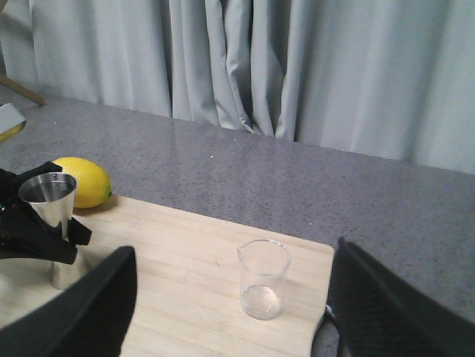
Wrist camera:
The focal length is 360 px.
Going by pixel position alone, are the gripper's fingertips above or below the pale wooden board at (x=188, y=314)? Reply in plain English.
In the shot, the gripper's fingertips are above the pale wooden board at (x=188, y=314).
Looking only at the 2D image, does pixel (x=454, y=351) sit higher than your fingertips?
No.
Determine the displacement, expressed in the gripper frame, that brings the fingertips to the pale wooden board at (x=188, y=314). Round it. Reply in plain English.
Approximately 5 centimeters to the left, 18 centimeters down and 18 centimeters forward.
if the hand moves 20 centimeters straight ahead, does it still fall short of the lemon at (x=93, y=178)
Yes.
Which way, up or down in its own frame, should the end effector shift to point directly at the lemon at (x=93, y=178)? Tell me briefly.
Move the gripper down.
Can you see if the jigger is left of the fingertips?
Yes.
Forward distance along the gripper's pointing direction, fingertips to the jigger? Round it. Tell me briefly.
22 centimeters forward.
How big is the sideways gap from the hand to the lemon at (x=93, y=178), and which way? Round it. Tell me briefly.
Roughly 18 centimeters to the left for the lemon at (x=93, y=178).
